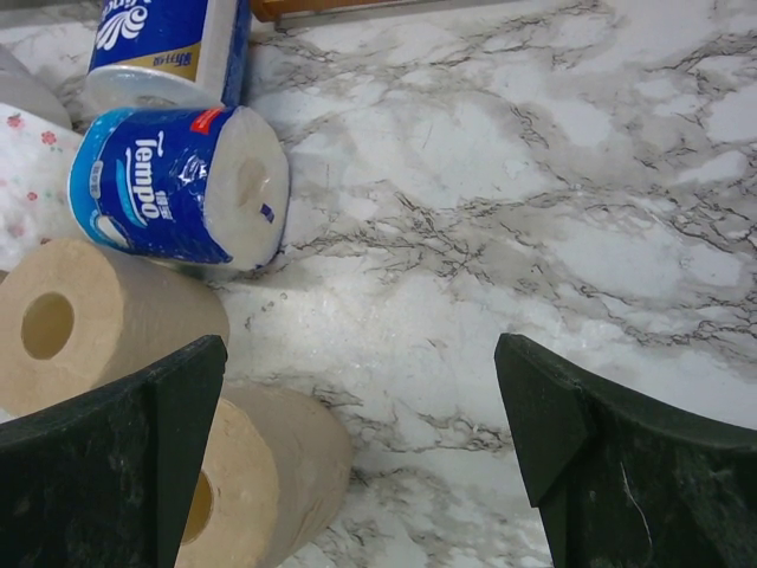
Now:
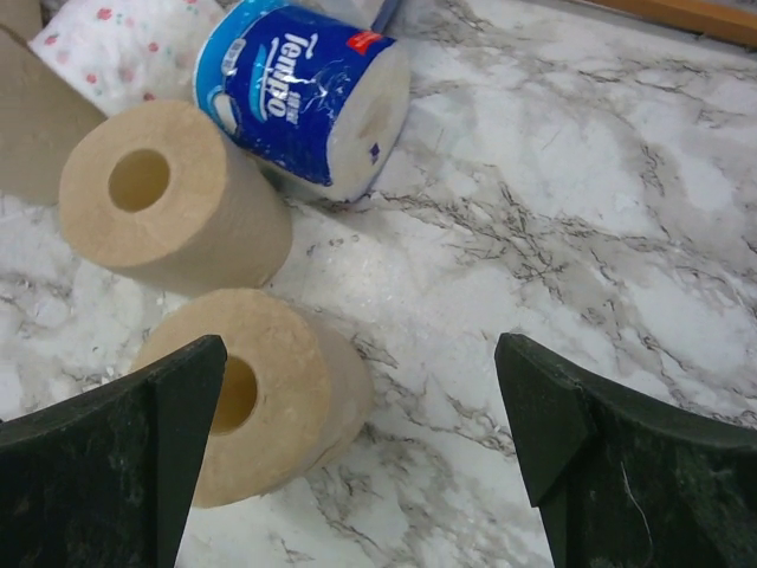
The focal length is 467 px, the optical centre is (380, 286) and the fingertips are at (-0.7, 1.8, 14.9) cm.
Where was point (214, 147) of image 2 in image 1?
[103, 269]
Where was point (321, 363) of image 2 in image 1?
[258, 438]
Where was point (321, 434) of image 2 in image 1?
[281, 507]
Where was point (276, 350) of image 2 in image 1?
[214, 441]
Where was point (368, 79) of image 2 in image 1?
[222, 153]
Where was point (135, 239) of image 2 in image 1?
[59, 382]
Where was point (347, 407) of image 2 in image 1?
[303, 469]
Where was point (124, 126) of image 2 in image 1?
[20, 279]
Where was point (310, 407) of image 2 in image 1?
[261, 484]
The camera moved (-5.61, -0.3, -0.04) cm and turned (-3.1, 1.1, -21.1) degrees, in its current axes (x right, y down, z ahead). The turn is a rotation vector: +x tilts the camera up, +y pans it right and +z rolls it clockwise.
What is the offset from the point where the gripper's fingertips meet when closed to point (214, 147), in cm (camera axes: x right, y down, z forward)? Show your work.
Same point in image 1: (103, 269)
Lens distortion: small
Without the rotation = (103, 269) rotated by (3.1, -1.1, 21.1) degrees = (118, 141)
Disparity in x = 118 − 214 = -96 px
Pixels from centre = 118 − 380 = -262 px
Depth = (focal length × move right − pixels from centre × move ahead) ÷ disparity = (467 × (-5.61) − (-262) × (-0.04)) ÷ (-96) = (-2619.87 − 10.48) ÷ (-96) = -2630.35 ÷ (-96) = 27.4 cm
Right of the camera = (x − centre x) × depth ÷ focal length = (214 − 380) × 27.4 ÷ 467 = -9.7 cm
Down from the camera = (y − centre y) × depth ÷ focal length = (147 − 286) × 27.4 ÷ 467 = -8.2 cm
Offset = (right, down, depth) − fingertips = (-9.7, -8.2, 27.4) − (-0.7, 1.8, 14.9) = (-9.0, -10.0, 12.5) cm
Between the fingers? no
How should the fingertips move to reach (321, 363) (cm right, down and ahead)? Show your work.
Same point in image 1: (258, 438)
Lens distortion: small
Without the rotation = (258, 438) rotated by (3.1, -1.1, 21.1) degrees = (208, 357)
Disparity in x = 208 − 321 = -113 px
Pixels from centre = 208 − 380 = -172 px
Depth = (focal length × move right − pixels from centre × move ahead) ÷ disparity = (467 × (-5.61) − (-172) × (-0.04)) ÷ (-113) = (-2619.87 − 6.88) ÷ (-113) = -2626.75 ÷ (-113) = 23.2 cm
Right of the camera = (x − centre x) × depth ÷ focal length = (321 − 380) × 23.2 ÷ 467 = -2.9 cm
Down from the camera = (y − centre y) × depth ÷ focal length = (363 − 286) × 23.2 ÷ 467 = 3.8 cm
Offset = (right, down, depth) − fingertips = (-2.9, 3.8, 23.2) − (-0.7, 1.8, 14.9) = (-2.2, 2.0, 8.3) cm
Between the fingers? no
